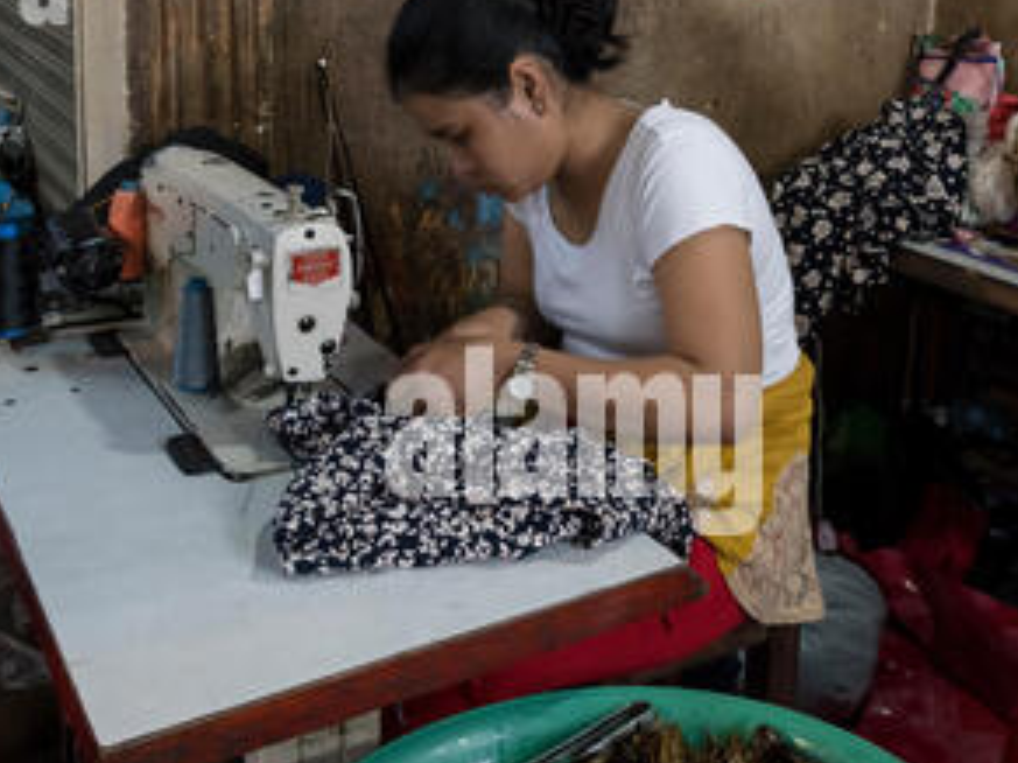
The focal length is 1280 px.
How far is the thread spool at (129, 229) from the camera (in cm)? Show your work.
Opposite edges: (126, 188), (126, 281)
True size ≈ 14.8 cm
Apparent size = 281 − 188 = 93 px
Depth = focal length × true size / apparent size = 1280 × 14.8 / 93 = 203.7 cm
